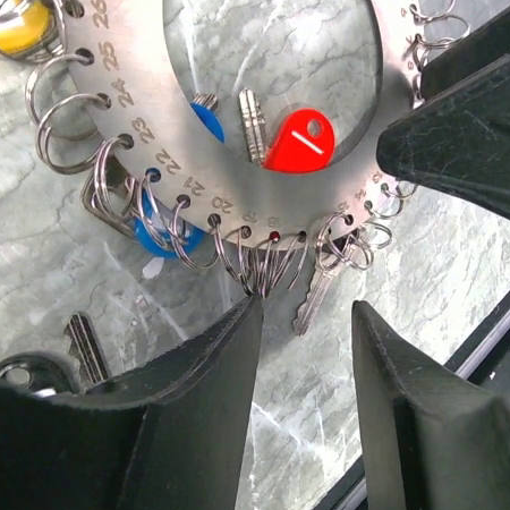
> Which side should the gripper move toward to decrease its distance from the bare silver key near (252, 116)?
left
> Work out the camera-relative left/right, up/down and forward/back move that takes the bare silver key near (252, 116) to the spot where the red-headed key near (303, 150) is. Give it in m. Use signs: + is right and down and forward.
+0.017, +0.011, +0.006
